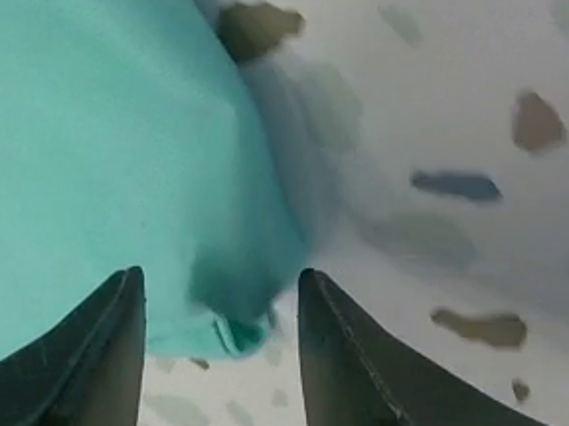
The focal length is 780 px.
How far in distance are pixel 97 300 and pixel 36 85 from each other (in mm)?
56

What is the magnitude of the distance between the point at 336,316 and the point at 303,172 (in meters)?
0.050

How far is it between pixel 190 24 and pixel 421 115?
4.3cm

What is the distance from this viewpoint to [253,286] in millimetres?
165

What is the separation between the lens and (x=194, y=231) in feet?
0.521

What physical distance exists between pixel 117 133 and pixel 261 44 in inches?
1.33

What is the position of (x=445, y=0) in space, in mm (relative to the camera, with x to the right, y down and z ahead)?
(25, -33, 121)

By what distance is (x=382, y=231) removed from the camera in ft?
0.512

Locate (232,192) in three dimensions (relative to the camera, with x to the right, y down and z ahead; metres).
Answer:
(-0.010, -0.004, 0.149)

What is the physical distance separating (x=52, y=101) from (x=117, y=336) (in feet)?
0.212

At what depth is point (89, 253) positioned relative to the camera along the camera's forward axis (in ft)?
0.593

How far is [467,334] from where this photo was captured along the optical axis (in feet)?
0.529

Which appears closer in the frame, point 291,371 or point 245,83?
point 245,83

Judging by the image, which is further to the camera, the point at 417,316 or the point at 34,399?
the point at 417,316

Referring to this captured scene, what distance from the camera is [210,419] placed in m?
0.239

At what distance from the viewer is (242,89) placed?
0.462 ft

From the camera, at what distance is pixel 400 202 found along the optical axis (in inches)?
5.88

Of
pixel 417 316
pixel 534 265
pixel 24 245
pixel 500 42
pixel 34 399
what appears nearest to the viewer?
pixel 34 399

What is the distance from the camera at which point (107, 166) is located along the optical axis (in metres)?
0.159

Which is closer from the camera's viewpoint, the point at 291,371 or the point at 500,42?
the point at 500,42

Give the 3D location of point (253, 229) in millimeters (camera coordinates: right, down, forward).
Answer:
(-6, 3, 155)

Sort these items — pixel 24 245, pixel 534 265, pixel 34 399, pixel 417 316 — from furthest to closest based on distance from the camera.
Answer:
pixel 24 245 → pixel 417 316 → pixel 534 265 → pixel 34 399

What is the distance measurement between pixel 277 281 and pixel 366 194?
2.8 cm
